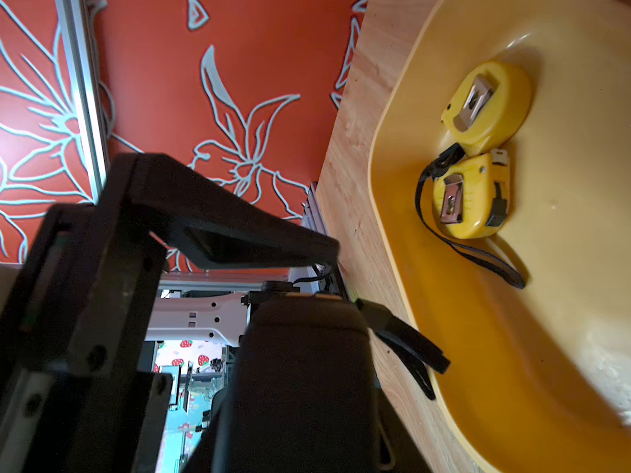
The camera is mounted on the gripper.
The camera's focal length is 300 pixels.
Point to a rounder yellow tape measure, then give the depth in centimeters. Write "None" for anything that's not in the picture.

(485, 105), 20.6 centimeters

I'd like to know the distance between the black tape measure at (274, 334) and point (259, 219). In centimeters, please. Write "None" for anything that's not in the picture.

None

